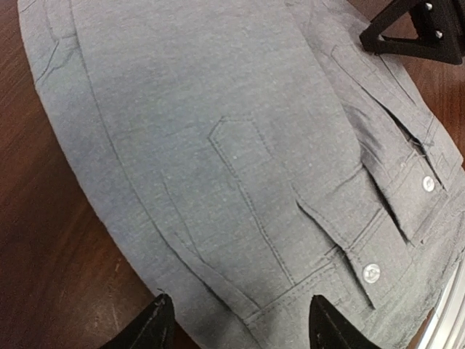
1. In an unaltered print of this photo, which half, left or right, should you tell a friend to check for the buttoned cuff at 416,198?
Right.
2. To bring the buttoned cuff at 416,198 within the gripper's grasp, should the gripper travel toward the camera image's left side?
No.
